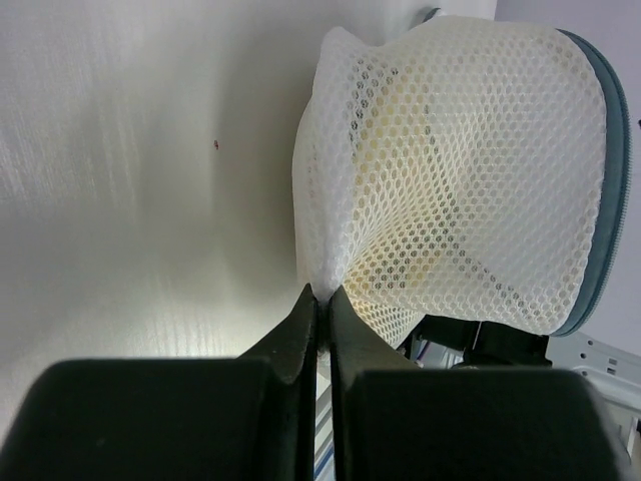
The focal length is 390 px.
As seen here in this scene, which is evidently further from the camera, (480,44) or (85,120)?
(480,44)

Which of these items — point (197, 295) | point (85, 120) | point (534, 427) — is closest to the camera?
point (534, 427)

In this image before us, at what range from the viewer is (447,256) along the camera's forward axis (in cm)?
16.6

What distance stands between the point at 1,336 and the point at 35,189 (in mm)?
40

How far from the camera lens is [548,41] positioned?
152 mm

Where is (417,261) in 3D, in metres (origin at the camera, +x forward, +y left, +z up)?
(0.166, -0.038, -0.008)

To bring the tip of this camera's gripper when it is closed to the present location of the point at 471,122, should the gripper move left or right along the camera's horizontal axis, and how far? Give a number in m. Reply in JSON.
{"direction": "right", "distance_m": 0.059}

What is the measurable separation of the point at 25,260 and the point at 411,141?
127mm

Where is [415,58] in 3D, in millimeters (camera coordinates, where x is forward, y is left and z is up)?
(147, -34, 69)

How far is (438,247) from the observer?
165 mm

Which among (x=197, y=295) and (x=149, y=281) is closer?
(x=149, y=281)

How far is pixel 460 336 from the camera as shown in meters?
0.47

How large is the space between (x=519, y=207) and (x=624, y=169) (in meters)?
0.04

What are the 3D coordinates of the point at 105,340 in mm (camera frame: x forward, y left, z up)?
(131, 74, -33)

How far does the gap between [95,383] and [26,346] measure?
0.333ft

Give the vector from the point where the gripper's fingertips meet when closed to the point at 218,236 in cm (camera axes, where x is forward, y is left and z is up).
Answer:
(2.0, 4.4, 2.1)

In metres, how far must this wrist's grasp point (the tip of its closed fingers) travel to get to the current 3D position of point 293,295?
0.09

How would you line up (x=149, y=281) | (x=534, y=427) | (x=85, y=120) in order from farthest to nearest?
(x=149, y=281), (x=85, y=120), (x=534, y=427)

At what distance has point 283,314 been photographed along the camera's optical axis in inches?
9.15

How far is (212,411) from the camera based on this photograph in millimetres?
32

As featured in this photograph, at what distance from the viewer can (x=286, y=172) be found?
203 mm

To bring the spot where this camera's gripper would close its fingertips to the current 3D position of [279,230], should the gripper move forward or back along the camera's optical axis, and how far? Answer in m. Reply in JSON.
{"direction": "forward", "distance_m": 0.059}

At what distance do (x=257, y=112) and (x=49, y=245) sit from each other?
3.87 inches

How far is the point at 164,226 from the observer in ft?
0.47

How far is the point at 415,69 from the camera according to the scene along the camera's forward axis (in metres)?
0.15

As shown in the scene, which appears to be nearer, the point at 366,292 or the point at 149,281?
the point at 149,281

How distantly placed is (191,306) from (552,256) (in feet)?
0.49
